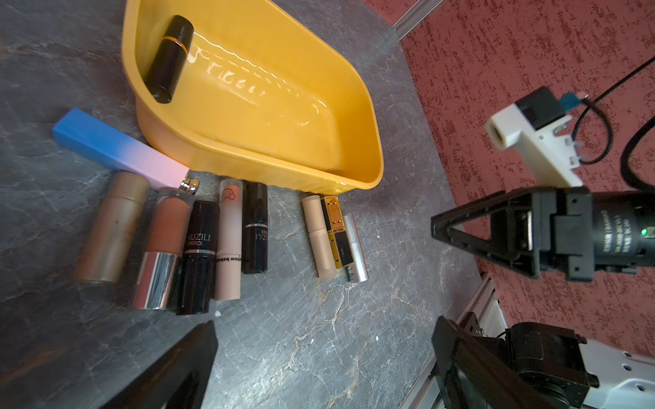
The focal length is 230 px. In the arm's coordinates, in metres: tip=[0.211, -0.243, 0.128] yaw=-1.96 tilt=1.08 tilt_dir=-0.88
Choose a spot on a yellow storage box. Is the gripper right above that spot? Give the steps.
Yellow storage box: pixel (230, 156)
Spot straight below the gripper: (221, 324)
Error right in the picture ≈ -0.033 m (as if seen from straight overhead; perspective puts the point's pixel right of the landing spot)
Error up in the picture ≈ 0.098 m
Picture right, in the arm's axes = (cos(yaw), sin(yaw)) = (cos(-1.96), sin(-1.96)) = (-0.379, -0.925)
Picture up, in the arm's axes = (-sin(yaw), cos(yaw)) = (0.925, -0.379)
Move = error right × picture right + error up × picture up = -0.033 × (-0.379, -0.925) + 0.098 × (0.925, -0.379) = (0.103, -0.007) m
Goal = tip + move = (0.211, -0.243) + (0.103, -0.007) = (0.314, -0.250) m
Distance to move = √(0.103² + (-0.007)²) = 0.103 m
Lined up (within 0.02 m)? 0.103 ≥ 0.02, so no
